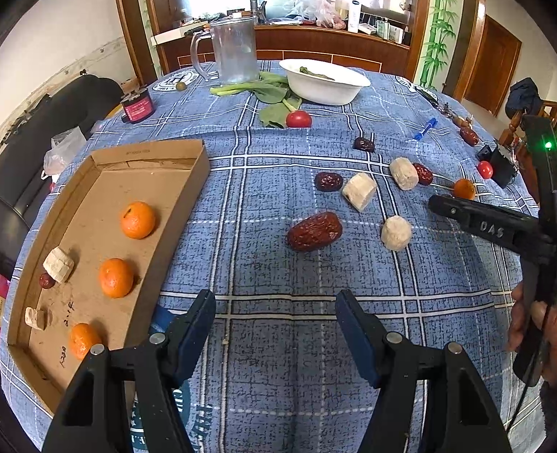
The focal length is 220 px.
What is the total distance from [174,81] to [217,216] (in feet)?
1.501

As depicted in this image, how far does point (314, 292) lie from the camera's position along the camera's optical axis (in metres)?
0.161

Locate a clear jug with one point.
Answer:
[234,49]

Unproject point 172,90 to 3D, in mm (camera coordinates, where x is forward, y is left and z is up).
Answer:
(401, 241, 316)

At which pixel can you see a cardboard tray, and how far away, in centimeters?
(190, 193), 19.0 centimeters

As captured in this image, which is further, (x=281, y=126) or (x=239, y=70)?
(x=239, y=70)

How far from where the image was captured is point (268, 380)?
0.124m

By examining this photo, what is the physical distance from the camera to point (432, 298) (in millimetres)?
151

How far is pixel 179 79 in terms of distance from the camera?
1.390 ft

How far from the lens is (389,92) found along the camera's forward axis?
37.2 centimetres

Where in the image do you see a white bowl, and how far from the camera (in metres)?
[324,82], 0.266 metres

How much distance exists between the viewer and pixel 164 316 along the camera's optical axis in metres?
0.149

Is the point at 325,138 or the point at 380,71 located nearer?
the point at 325,138

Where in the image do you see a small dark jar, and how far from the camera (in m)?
(137, 107), 0.310 m

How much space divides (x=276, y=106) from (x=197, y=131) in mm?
135

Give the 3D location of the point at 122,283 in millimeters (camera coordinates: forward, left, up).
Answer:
(143, 126, -45)

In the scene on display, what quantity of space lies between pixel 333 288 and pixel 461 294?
0.131 metres

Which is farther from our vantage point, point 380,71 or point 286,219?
point 380,71

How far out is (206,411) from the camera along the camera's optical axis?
10.9cm

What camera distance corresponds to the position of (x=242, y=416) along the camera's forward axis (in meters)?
0.108

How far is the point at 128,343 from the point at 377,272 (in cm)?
19.6

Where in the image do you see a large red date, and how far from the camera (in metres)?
(314, 231), 0.167 metres
